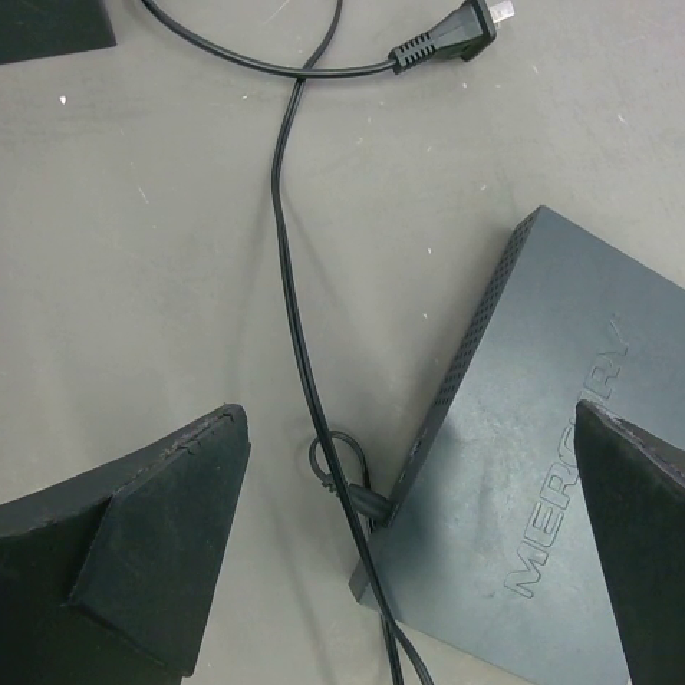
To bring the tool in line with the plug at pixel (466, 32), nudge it right.
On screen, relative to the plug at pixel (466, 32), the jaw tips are lower.
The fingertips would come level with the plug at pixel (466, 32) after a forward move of 16.1 centimeters.
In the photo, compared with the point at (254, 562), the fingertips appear higher.
